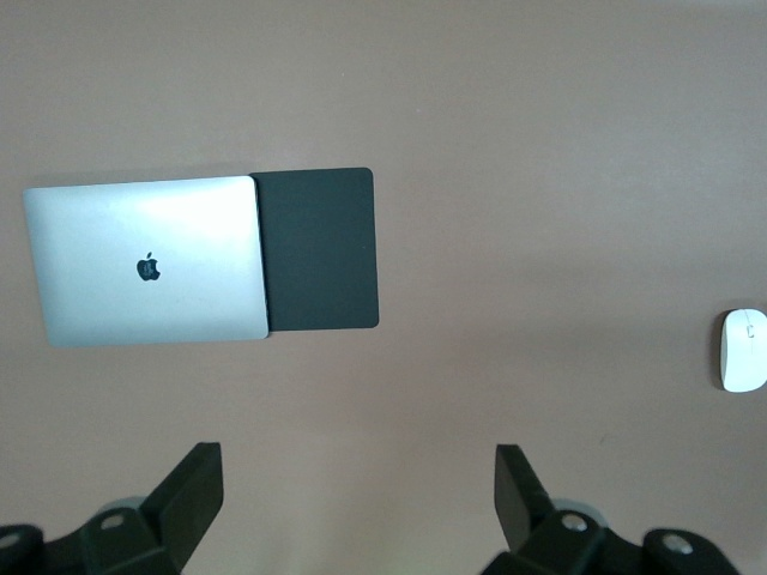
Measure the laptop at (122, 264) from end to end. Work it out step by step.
Actual span ≈ 30.3 cm
Edge pixels: (36, 270), (261, 256)
Apparent span = √((261 - 36)² + (270 - 256)²) = 225 px
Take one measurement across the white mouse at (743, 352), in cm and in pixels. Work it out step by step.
Actual span ≈ 10.9 cm
Edge pixels: (743, 309), (743, 391)
Apparent span = 391 - 309 = 82 px
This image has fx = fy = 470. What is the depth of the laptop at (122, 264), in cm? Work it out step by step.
Depth = focal length × actual span / apparent span = 470 × 30.3 / 225 = 63.3 cm
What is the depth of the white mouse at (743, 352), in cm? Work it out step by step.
Depth = focal length × actual span / apparent span = 470 × 10.9 / 82 = 62.5 cm
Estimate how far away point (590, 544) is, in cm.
9.7
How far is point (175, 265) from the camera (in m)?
0.601
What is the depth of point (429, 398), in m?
0.633
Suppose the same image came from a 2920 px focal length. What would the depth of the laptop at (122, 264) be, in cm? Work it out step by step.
Depth = focal length × actual span / apparent span = 2920 × 30.3 / 225 = 393.2 cm
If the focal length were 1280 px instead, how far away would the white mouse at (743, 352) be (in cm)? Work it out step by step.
Depth = focal length × actual span / apparent span = 1280 × 10.9 / 82 = 170.1 cm
